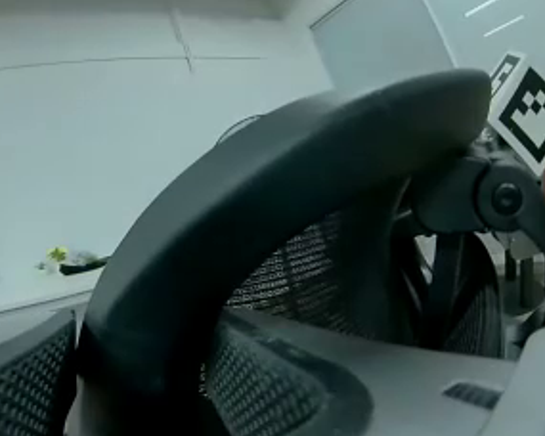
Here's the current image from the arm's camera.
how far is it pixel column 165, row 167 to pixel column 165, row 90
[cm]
~71 cm.
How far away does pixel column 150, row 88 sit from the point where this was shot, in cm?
~214 cm.
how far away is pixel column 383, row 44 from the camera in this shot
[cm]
~278 cm.
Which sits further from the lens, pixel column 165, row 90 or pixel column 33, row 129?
Pixel column 165, row 90.
